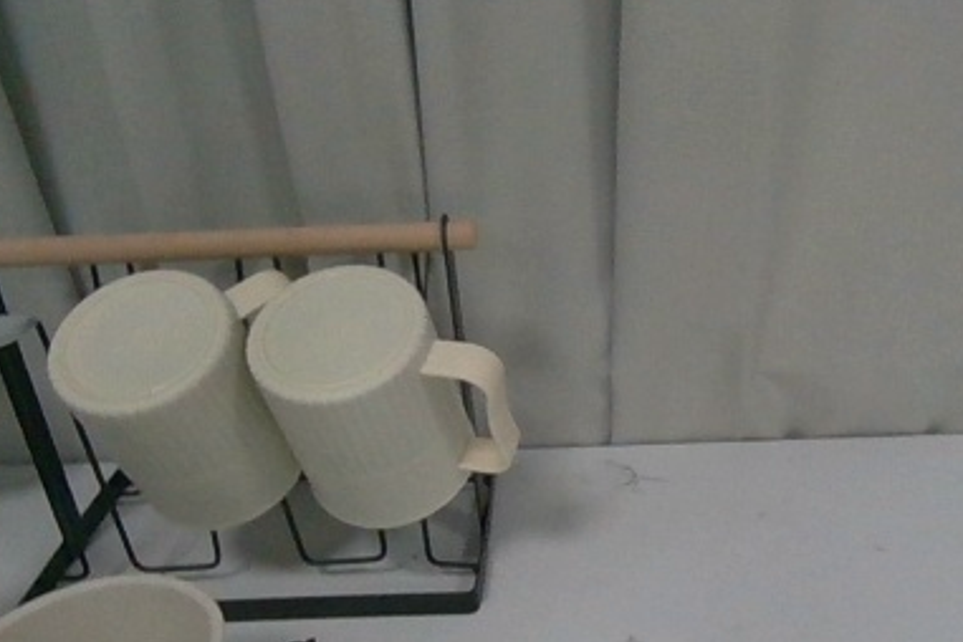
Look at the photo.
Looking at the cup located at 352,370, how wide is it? 8.5 centimeters
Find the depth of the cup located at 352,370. 39.5 centimeters
